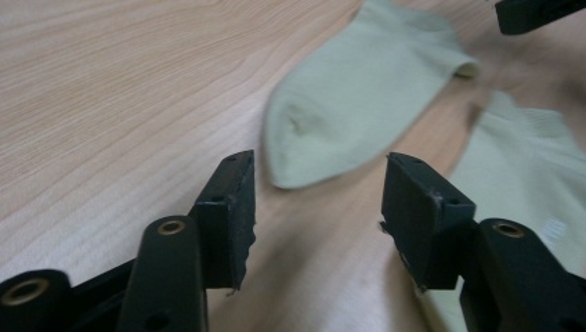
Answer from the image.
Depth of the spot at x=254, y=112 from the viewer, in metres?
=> It's about 0.163 m away.
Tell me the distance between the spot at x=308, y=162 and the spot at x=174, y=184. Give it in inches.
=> It comes to 2.6 in.
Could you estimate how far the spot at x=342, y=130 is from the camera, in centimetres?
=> The spot at x=342, y=130 sits about 17.0 cm away.
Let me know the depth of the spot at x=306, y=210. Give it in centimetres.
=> Estimated at 14.3 cm.
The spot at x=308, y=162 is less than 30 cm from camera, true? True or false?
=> True.
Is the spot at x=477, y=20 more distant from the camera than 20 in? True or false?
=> False.
